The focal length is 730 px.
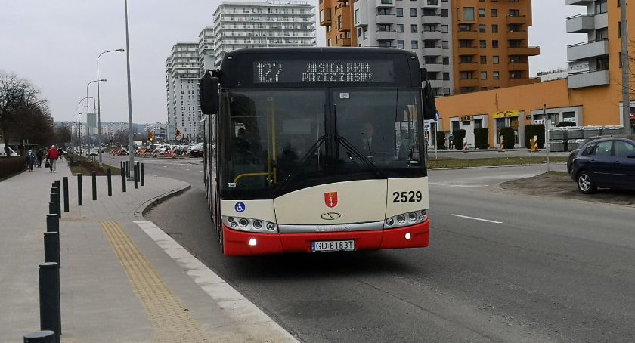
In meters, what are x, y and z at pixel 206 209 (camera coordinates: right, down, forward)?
(-2.82, 0.97, 18.64)

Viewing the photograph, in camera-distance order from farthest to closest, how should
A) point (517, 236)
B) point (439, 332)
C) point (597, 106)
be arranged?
point (597, 106)
point (517, 236)
point (439, 332)

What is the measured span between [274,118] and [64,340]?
11.6 feet

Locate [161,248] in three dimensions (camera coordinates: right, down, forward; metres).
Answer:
(-2.34, 1.15, 10.98)

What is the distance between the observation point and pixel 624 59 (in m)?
23.8

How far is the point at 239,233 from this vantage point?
822cm

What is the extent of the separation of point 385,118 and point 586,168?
504 inches

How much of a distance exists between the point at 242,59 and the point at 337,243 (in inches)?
93.1

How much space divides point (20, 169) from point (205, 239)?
39316 mm

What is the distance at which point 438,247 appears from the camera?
10703mm

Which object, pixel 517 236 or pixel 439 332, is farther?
pixel 517 236

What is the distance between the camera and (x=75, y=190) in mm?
26172

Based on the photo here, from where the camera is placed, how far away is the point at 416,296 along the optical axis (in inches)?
287

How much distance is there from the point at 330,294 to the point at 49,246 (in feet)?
9.27

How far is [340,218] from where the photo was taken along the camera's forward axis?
8.18 meters

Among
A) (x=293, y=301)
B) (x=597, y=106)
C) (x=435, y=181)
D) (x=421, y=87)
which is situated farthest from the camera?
(x=597, y=106)

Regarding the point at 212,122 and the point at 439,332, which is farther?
the point at 212,122

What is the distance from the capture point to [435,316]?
20.9 feet

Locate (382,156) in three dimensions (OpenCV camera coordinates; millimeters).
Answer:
(733, -176, 8305)

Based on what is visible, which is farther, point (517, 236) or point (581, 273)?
point (517, 236)

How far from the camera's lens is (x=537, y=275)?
8297 millimetres

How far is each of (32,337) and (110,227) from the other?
35.7ft

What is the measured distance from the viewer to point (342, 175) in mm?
8195
